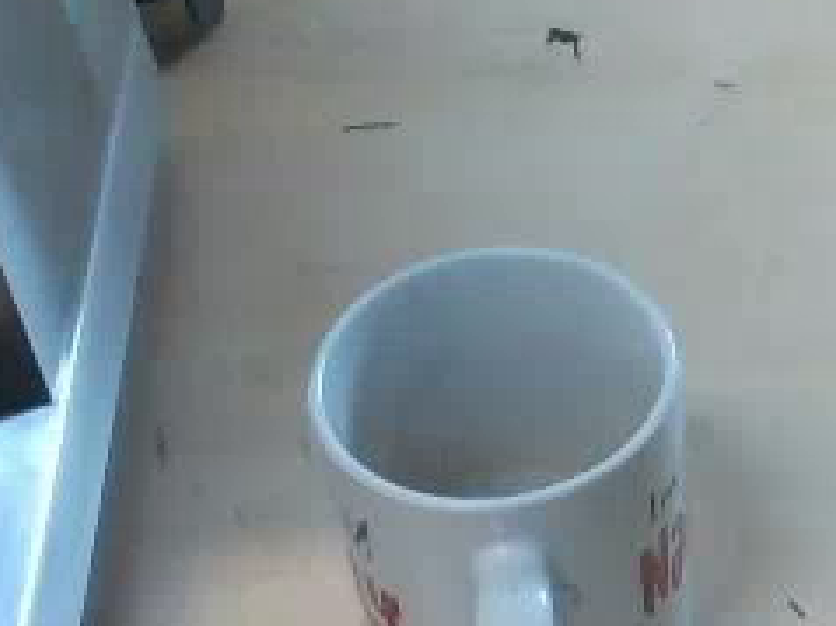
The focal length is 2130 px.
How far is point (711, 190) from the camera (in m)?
0.65
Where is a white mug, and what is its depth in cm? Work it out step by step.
Pixel: (501, 386)
Edges: (351, 554), (683, 544)
Apparent span = √((683 - 351)² + (554 - 544)²) = 332 px
Physical span ≈ 7.5 cm
Distance from the camera = focal length × physical span / apparent span = 2130 × 7.5 / 332 = 48.1 cm
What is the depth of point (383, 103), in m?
0.69
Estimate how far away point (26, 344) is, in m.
0.52
